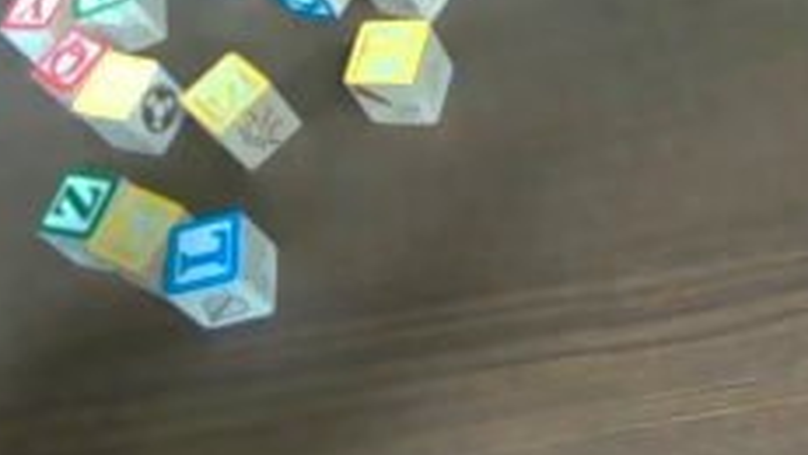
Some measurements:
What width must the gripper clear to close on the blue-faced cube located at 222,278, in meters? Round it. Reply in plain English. Close to 0.04 m.
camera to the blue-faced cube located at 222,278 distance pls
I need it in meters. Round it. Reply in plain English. I'd say 0.41 m.
